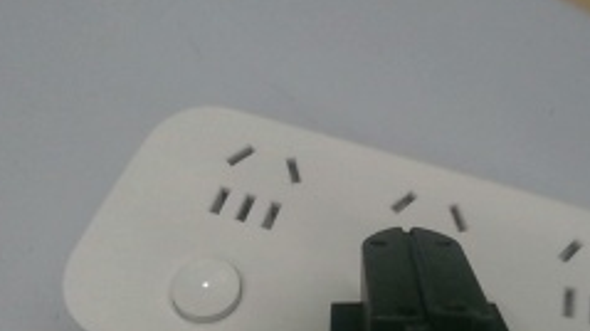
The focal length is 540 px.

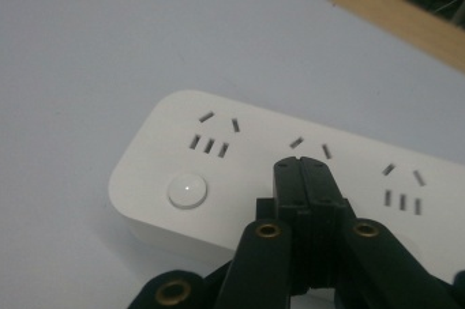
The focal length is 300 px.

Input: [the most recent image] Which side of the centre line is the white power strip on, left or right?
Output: Right.
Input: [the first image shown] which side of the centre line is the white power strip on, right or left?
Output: Right.
